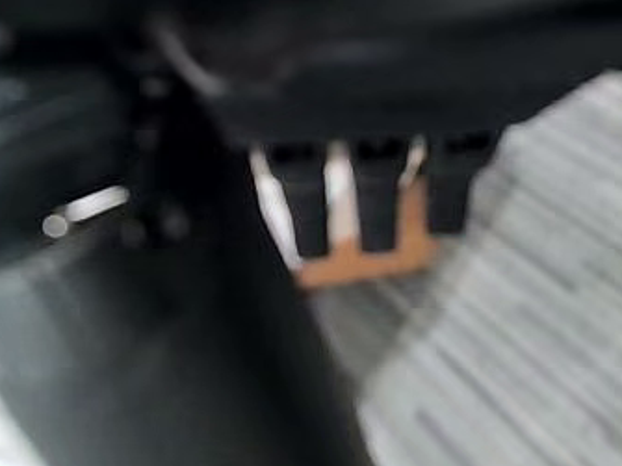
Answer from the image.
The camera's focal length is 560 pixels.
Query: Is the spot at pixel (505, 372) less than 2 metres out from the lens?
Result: Yes.
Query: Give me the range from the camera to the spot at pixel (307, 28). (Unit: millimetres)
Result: 60 millimetres.
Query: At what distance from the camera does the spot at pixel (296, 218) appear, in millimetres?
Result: 140 millimetres.
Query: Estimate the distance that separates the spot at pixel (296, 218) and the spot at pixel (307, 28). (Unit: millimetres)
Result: 82 millimetres.
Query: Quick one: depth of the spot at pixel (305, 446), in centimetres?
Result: 9.5 centimetres.
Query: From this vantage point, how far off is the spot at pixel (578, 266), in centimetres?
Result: 74.8 centimetres.
